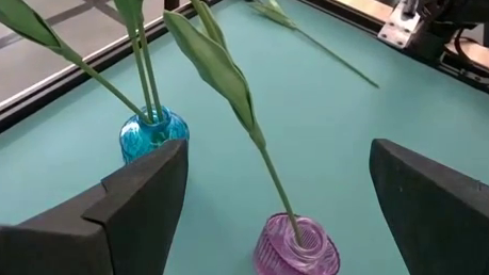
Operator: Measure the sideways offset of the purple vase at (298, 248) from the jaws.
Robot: Right 2.7 cm.
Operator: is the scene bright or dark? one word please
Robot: bright
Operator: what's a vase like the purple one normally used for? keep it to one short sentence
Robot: it's normally used for holding flowers or plant stems.
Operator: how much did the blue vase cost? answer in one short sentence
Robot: i can't tell the price of the blue vase from a photo.
